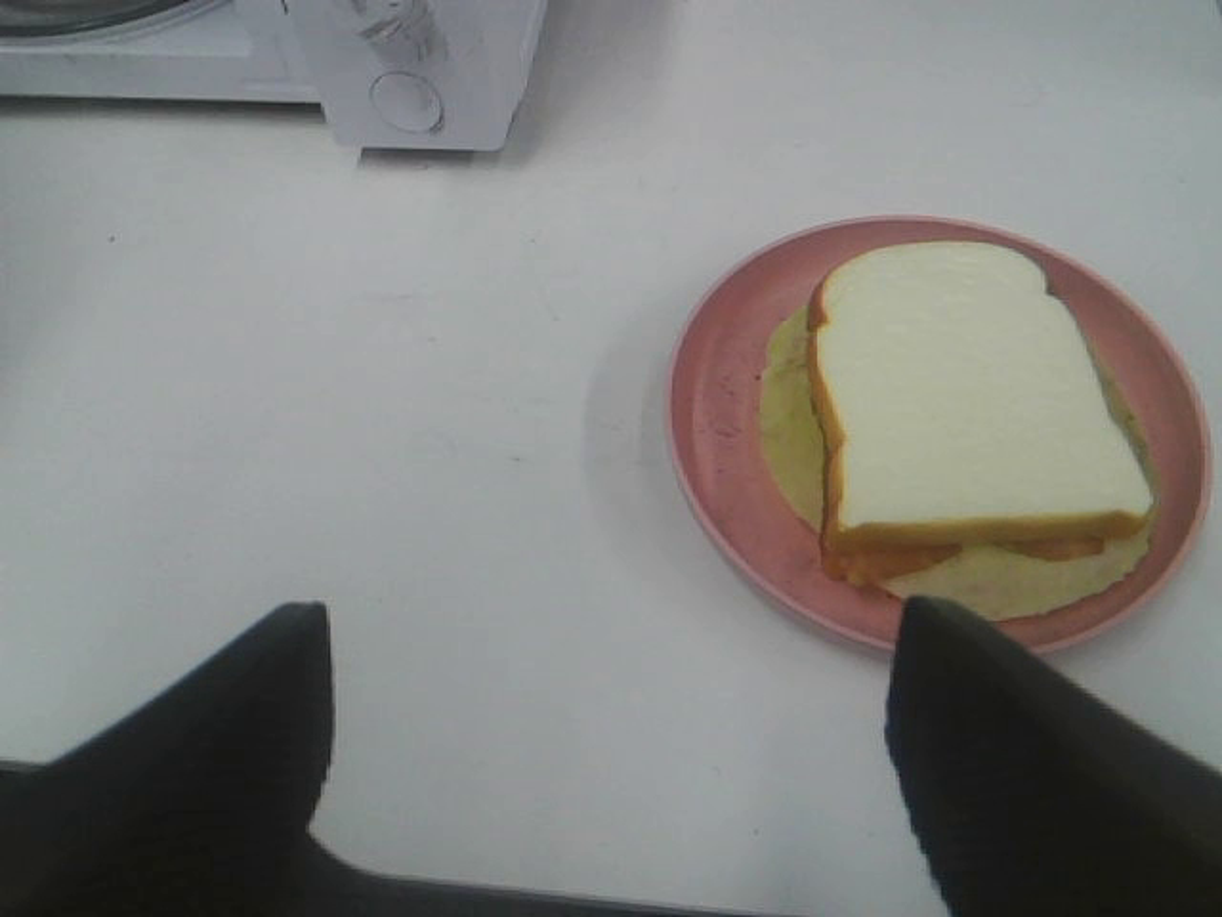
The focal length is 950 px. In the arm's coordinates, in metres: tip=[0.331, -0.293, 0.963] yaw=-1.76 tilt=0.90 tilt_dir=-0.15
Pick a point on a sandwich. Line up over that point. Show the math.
Sandwich: at (967, 390)
Where the gripper would land: (628, 864)
Error right in the image ~ 0.128 m
Error up in the image ~ 0.153 m
Image right, in the arm's axes = (cos(yaw), sin(yaw)) = (cos(-1.76), sin(-1.76)) = (-0.188, -0.982)
Image up, in the arm's axes = (-sin(yaw), cos(yaw)) = (0.982, -0.188)
Move = error right * image right + error up * image up = 0.128 * (-0.188, -0.982) + 0.153 * (0.982, -0.188) = (0.126, -0.154) m
Target = tip + move = (0.331, -0.293) + (0.126, -0.154) = (0.457, -0.447) m
Distance to move = sqrt(0.126**2 + (-0.154)**2) = 0.199 m
Lined up to begin with (within 0.02 m)? 0.199 >= 0.02, so no
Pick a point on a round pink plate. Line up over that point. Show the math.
Round pink plate: at (716, 440)
Where the gripper would land: (628, 864)
Error right in the image ~ 0.040 m
Error up in the image ~ 0.159 m
Image right, in the arm's axes = (cos(yaw), sin(yaw)) = (cos(-1.76), sin(-1.76)) = (-0.188, -0.982)
Image up, in the arm's axes = (-sin(yaw), cos(yaw)) = (0.982, -0.188)
Move = error right * image right + error up * image up = 0.040 * (-0.188, -0.982) + 0.159 * (0.982, -0.188) = (0.149, -0.069) m
Target = tip + move = (0.331, -0.293) + (0.149, -0.069) = (0.480, -0.362) m
Distance to move = sqrt(0.149**2 + (-0.069)**2) = 0.164 m
Lined up to begin with (within 0.02 m)? 0.164 >= 0.02, so no
